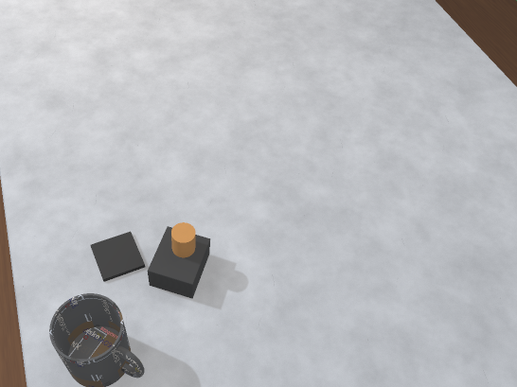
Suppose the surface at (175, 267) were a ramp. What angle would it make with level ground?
About 0°
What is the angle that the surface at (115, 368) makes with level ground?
About 90°
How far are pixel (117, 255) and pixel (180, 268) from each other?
About 10.0 cm
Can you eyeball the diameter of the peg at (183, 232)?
About 3.0 cm
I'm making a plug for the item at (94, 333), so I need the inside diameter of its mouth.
About 7.2 cm
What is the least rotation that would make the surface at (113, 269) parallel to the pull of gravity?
About 89°
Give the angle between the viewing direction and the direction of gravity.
About 38°
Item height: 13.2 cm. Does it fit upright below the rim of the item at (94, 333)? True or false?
False
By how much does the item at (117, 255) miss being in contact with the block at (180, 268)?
About 1.5 cm
